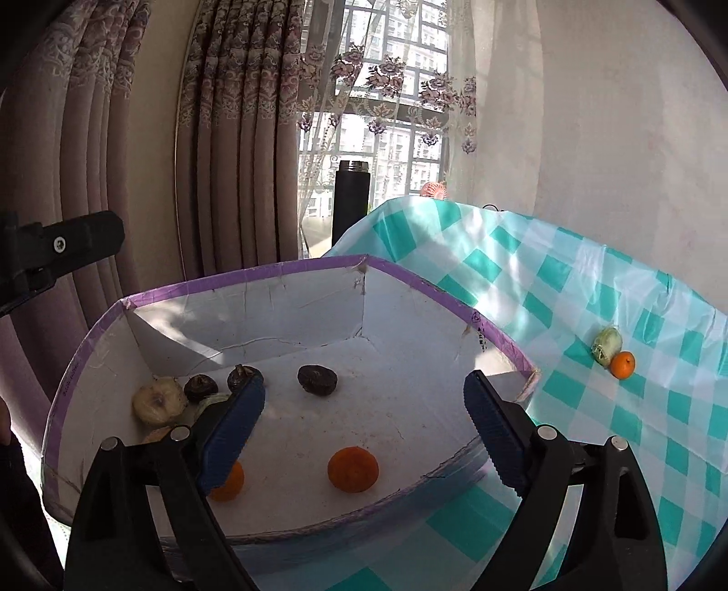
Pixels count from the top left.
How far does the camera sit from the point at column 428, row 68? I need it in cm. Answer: 87.6 cm.
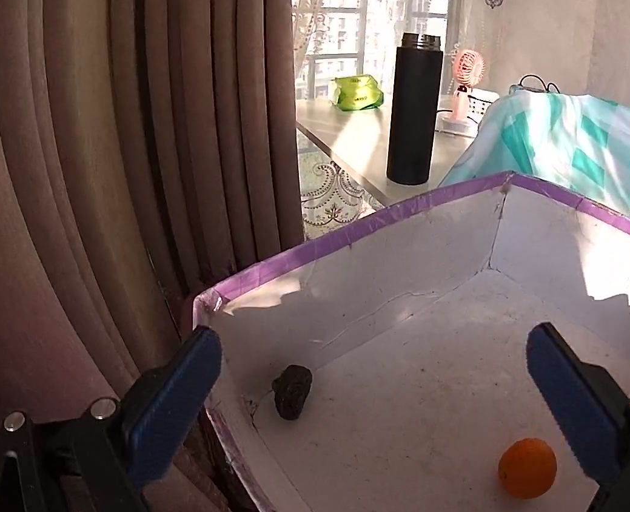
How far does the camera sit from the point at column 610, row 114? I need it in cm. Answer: 45.4 cm.
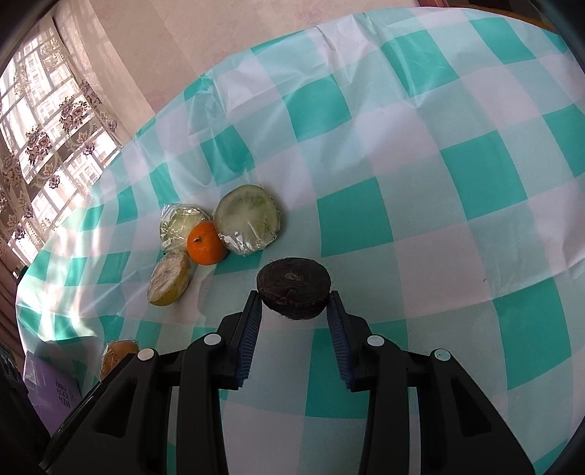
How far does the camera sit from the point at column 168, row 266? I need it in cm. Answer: 21.8 cm.
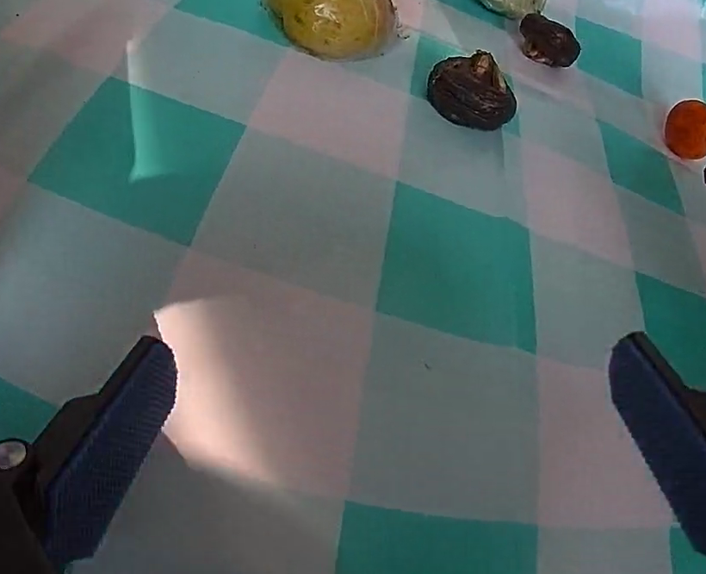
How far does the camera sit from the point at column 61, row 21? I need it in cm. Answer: 18.0 cm.
